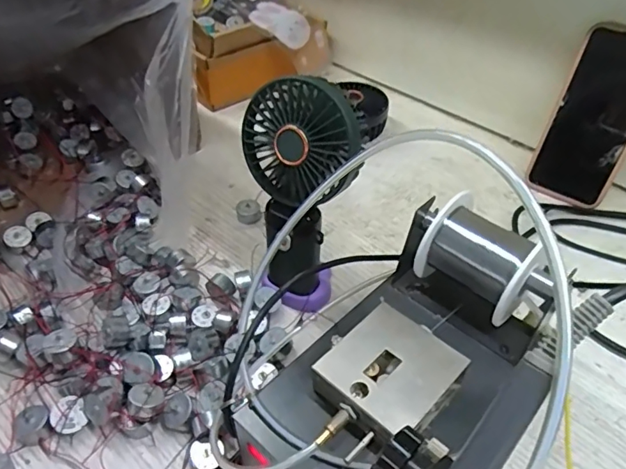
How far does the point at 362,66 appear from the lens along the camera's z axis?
2.300 ft

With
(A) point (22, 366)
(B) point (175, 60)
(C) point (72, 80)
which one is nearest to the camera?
(A) point (22, 366)

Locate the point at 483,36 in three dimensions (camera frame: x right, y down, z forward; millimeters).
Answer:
(202, -234, 602)

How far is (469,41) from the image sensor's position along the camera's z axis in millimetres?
610

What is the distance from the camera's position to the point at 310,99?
339mm

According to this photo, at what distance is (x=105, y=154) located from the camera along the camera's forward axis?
1.792 feet

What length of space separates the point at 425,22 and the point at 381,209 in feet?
0.847

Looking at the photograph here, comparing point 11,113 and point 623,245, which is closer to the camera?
point 623,245

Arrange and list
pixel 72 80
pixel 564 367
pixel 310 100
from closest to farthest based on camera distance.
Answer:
1. pixel 564 367
2. pixel 310 100
3. pixel 72 80

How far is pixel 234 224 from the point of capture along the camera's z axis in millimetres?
507

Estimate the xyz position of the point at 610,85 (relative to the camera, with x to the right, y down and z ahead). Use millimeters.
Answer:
(401, -200, 683)

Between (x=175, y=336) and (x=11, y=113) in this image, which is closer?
(x=175, y=336)

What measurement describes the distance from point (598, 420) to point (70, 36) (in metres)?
0.494

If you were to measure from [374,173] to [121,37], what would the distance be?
11.78 inches

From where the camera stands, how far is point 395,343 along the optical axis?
29.0 centimetres

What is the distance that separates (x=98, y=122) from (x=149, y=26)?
0.122 metres

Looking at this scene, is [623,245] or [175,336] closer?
[175,336]

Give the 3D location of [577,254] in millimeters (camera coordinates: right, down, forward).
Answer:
(254, 20, 480)

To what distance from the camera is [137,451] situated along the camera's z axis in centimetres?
34.1

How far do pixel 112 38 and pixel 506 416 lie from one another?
53.0cm

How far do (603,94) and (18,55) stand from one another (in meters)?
0.695

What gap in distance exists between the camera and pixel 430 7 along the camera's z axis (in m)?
0.616

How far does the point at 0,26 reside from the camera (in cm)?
36.2
